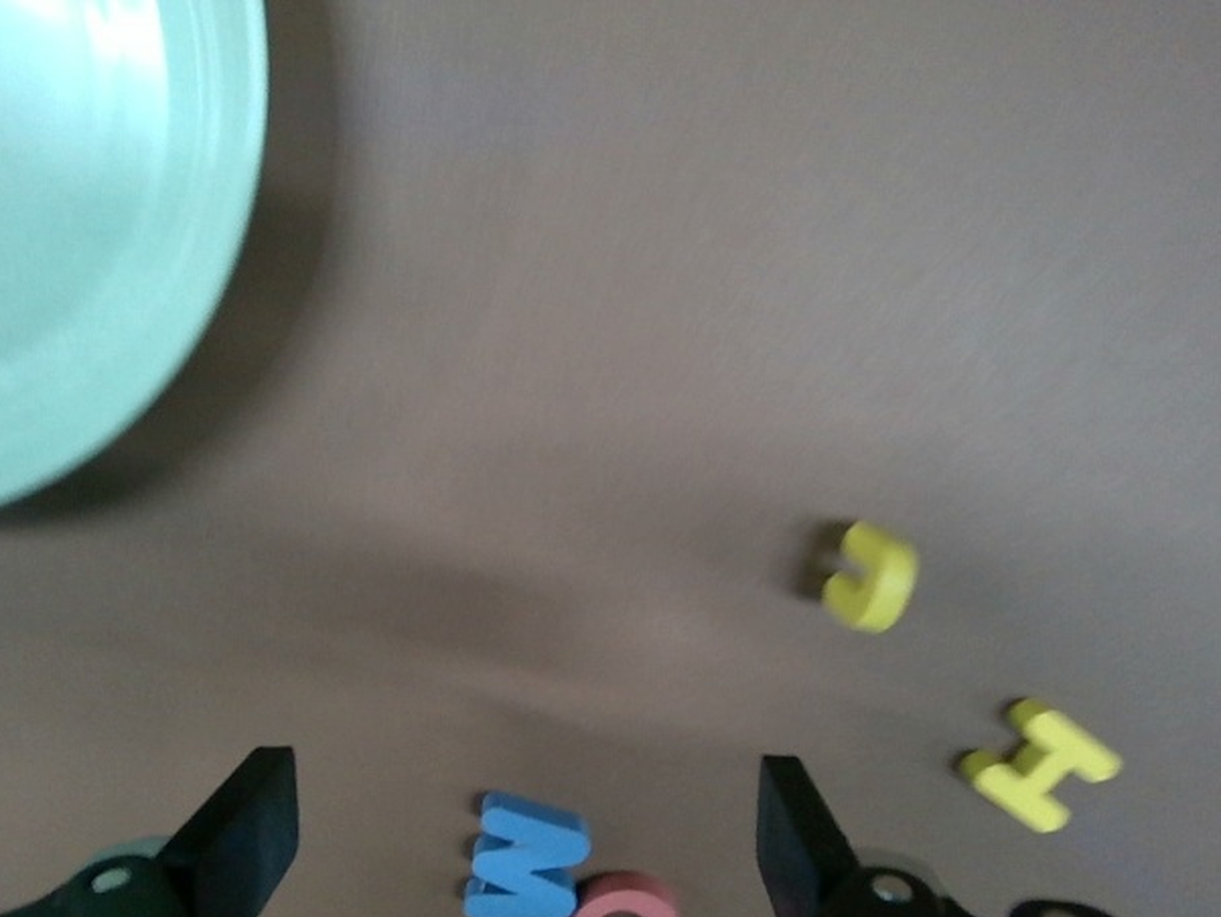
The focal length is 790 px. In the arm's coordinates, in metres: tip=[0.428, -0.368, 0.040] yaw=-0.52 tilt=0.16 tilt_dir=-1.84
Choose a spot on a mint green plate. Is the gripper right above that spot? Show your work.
Mint green plate: pixel (96, 126)
Where the gripper would land: (532, 680)
Offset right in the image ≈ -0.090 m
Offset up in the image ≈ 0.140 m
Image right, in the arm's axes = (cos(yaw), sin(yaw)) = (cos(-0.52), sin(-0.52)) = (0.868, -0.497)
Image up, in the arm's axes = (-sin(yaw), cos(yaw)) = (0.497, 0.868)
Move = offset right * image right + offset up * image up = -0.090 * (0.868, -0.497) + 0.140 * (0.497, 0.868) = (-0.009, 0.166) m
New position = tip + move = (0.428, -0.368) + (-0.009, 0.166) = (0.419, -0.202) m
Length of the move = sqrt((-0.009)^2 + 0.166^2) = 0.166 m
Lined up (within 0.02 m)? 0.166 >= 0.02, so no
